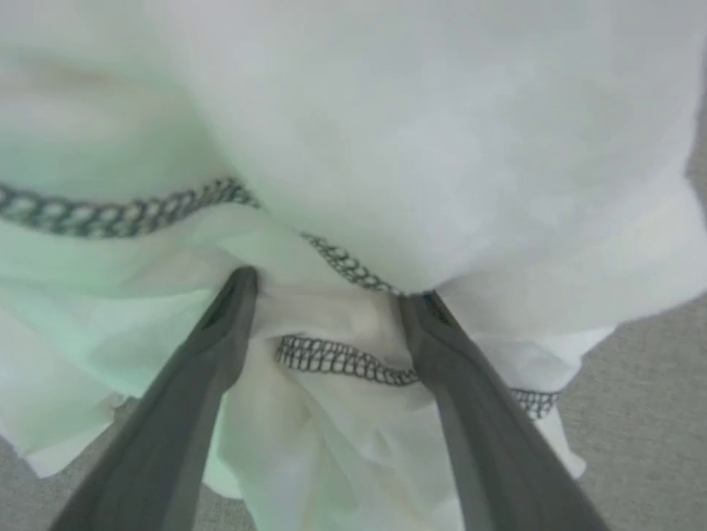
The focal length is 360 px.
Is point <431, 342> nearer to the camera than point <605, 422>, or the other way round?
Point <431, 342>
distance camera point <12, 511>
0.13 metres
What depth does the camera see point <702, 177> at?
0.14 metres
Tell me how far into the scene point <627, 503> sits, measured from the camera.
0.14 metres
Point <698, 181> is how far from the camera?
0.13 metres
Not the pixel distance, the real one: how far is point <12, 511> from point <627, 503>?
0.24 metres
